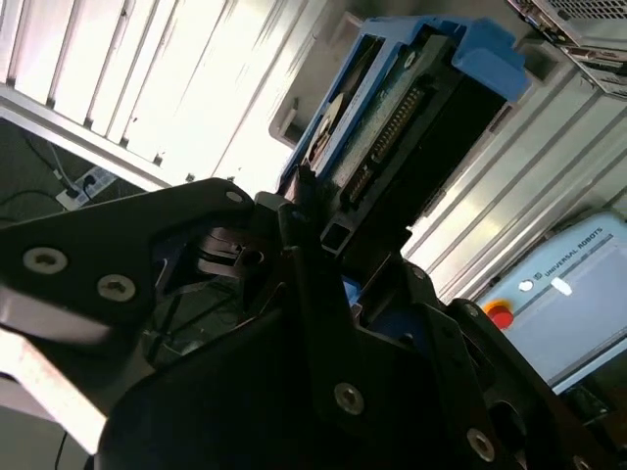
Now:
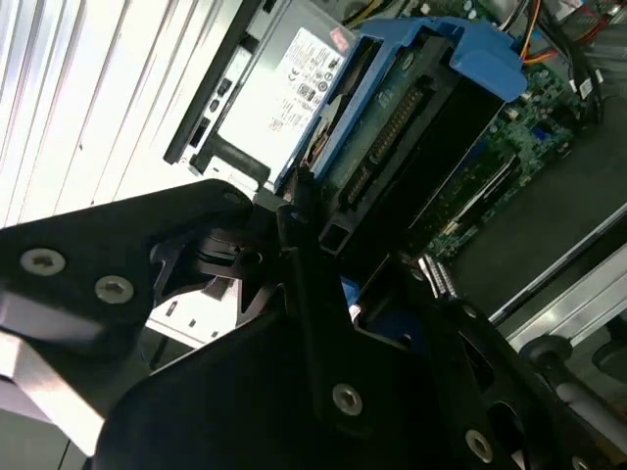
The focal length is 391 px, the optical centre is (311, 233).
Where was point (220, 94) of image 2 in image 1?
out of view
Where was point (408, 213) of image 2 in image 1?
moved
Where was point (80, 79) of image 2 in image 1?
out of view
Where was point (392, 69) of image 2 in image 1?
moved
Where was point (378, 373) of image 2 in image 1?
on the gripper
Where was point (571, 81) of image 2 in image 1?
out of view
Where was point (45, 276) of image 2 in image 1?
on the gripper
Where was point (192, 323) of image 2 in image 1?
hidden
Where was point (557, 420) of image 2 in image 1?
on the gripper
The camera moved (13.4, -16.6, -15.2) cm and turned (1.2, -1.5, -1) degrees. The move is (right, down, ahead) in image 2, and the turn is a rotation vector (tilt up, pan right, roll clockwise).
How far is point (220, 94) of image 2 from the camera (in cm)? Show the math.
Match in image 1: out of view, so can't triangulate
Depth by eye: about 28.6 cm
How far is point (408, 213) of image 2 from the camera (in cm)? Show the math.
Match in image 1: it moved, so can't triangulate
Depth by eye: about 12.2 cm
